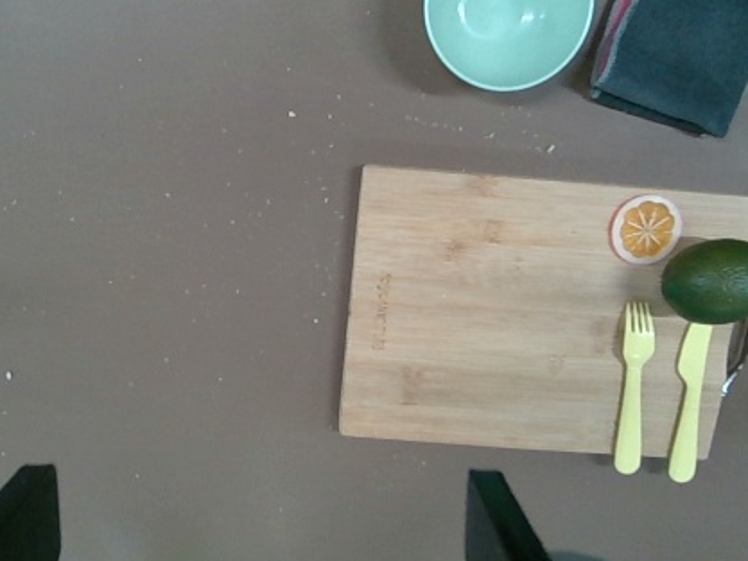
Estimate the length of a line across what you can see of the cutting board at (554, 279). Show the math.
Real size ≈ 23.5 cm
Opposite edges: (542, 448), (562, 182)
Size in pixels = √((562 − 542)² + (448 − 182)²) = 267 px
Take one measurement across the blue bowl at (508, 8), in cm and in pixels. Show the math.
Real size ≈ 11.8 cm
Opposite edges: (424, 2), (592, 2)
Size in pixels = 592 − 424 = 168 px
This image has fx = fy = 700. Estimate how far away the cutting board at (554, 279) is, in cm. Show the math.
Depth = focal length × real size / size in pixels = 700 × 23.5 / 267 = 61.6 cm
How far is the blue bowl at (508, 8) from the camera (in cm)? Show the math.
Depth = focal length × real size / size in pixels = 700 × 11.8 / 168 = 49.2 cm
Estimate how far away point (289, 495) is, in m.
0.635
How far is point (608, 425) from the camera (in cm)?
60.1
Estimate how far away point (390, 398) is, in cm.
59.8
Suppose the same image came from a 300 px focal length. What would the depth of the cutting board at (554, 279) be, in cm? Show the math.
Depth = focal length × real size / size in pixels = 300 × 23.5 / 267 = 26.4 cm
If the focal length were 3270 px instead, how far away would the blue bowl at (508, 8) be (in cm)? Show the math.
Depth = focal length × real size / size in pixels = 3270 × 11.8 / 168 = 229.7 cm
